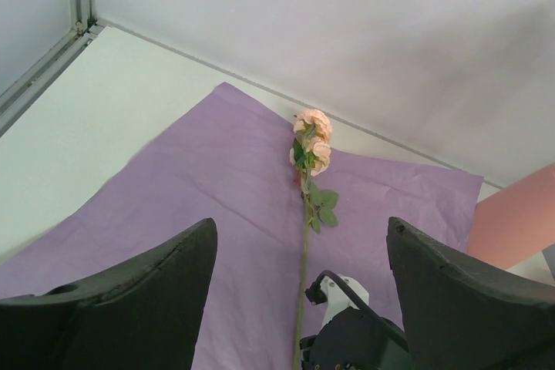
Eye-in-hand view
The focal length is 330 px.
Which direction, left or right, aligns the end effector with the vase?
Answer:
right
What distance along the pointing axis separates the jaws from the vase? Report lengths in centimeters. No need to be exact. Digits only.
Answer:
18
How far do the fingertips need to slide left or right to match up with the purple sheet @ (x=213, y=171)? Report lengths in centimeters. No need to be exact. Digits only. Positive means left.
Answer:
+15
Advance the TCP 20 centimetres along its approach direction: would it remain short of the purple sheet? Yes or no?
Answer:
Yes
